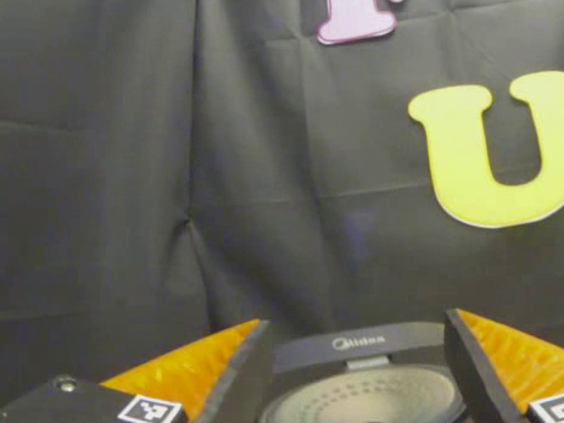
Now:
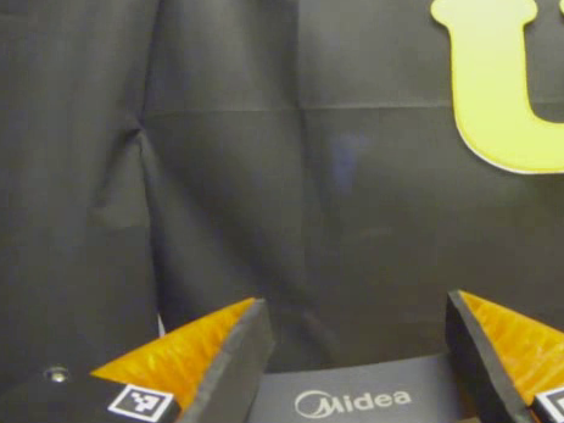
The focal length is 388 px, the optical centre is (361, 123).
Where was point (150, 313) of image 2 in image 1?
hidden
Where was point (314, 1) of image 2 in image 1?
[318, 109]
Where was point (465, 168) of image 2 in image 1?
[452, 228]
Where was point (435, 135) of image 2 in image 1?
[424, 206]
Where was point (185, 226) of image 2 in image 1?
[234, 292]
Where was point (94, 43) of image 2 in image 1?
[144, 151]
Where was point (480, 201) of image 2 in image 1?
[465, 252]
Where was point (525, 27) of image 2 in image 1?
[483, 113]
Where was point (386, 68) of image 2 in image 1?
[380, 159]
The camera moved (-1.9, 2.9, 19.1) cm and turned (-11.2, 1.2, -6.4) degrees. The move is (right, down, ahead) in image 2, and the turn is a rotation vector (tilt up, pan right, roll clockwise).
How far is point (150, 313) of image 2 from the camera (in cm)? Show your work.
Match in image 1: hidden, so can't triangulate
Depth ≈ 58.2 cm
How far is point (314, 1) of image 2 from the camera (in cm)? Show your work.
Match in image 1: (318, 109)
Lens distortion: too large to triangulate
Depth ≈ 65.6 cm
